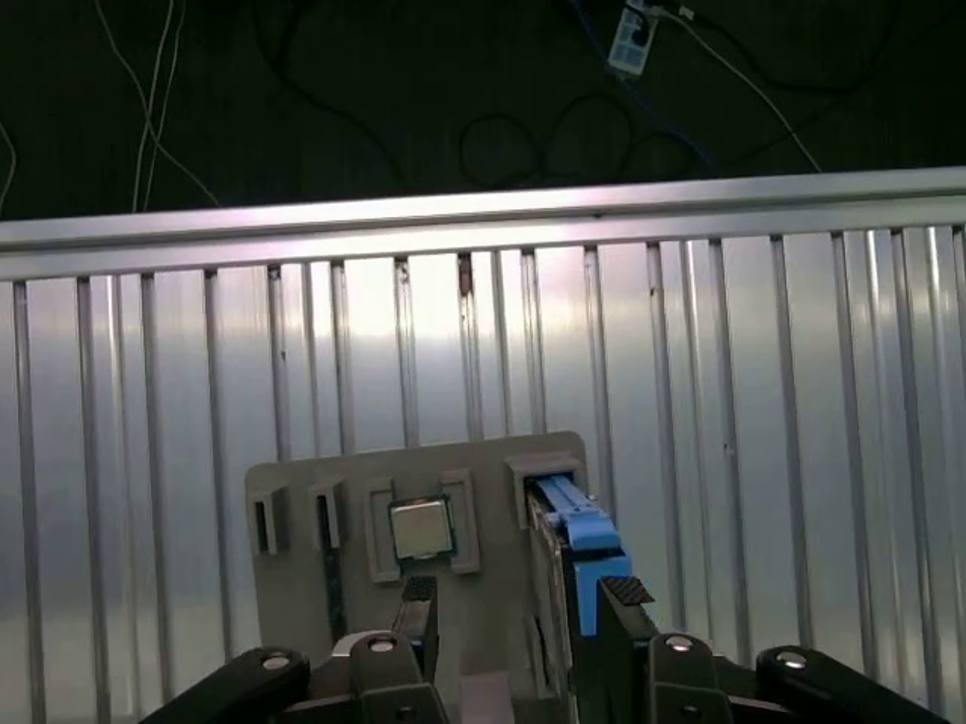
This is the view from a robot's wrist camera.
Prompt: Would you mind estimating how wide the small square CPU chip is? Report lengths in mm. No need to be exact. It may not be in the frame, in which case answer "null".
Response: 34

